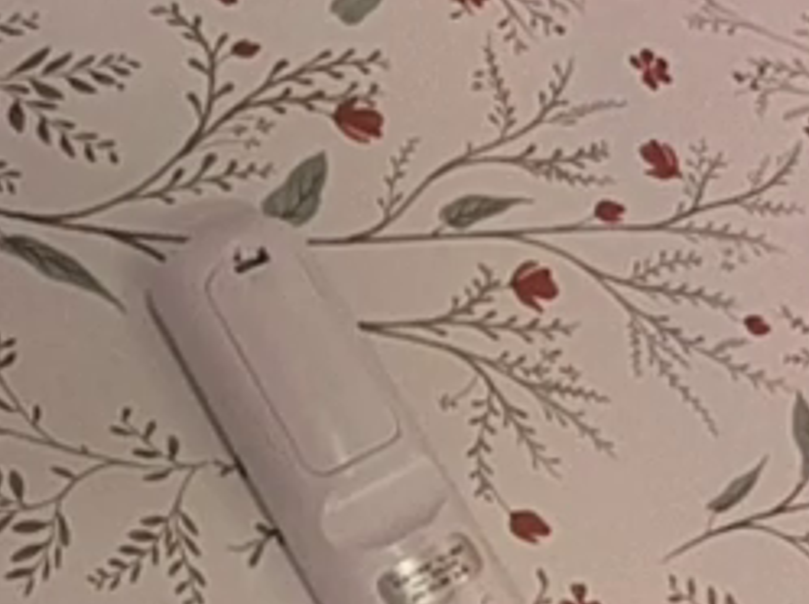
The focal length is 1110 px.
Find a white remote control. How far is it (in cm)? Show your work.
Position in the image: (410, 589)
Edges: (267, 509), (413, 424)
Size in the image = √((413 − 267)² + (509 − 424)²) = 169 px
Actual size ≈ 4.3 cm
Distance from the camera = focal length × actual size / size in the image = 1110 × 4.3 / 169 = 28.2 cm
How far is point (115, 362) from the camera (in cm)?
29.3
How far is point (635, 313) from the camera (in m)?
0.331
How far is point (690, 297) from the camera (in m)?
0.337
